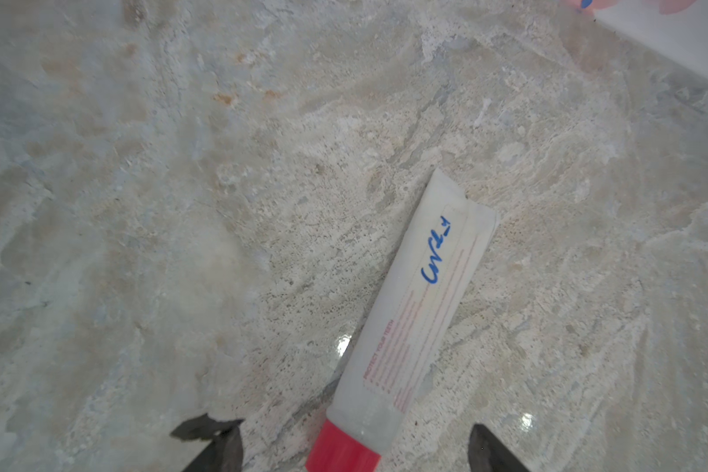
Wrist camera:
The horizontal offset in the image from the tool tip to the toothpaste tube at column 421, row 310 is 0.029 m to the right.
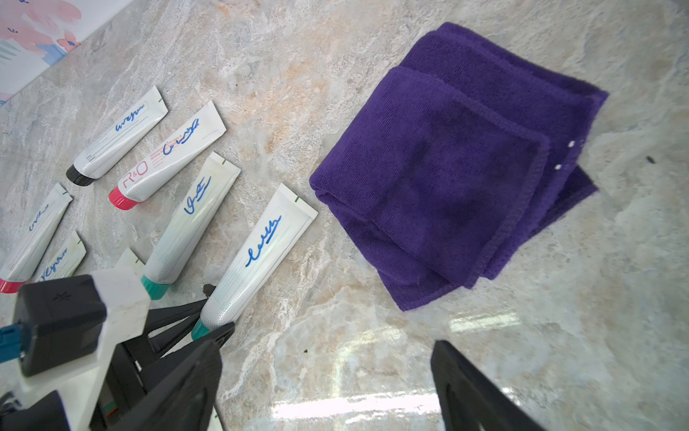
The horizontal offset in the image from the tool tip to the folded purple cloth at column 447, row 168 is 0.084 m to the right.
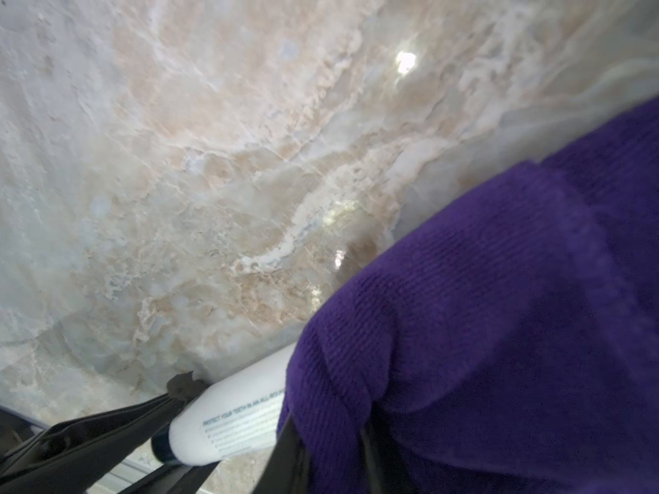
The horizontal offset in the image from the tool tip to the tube is 0.047 m to the left.
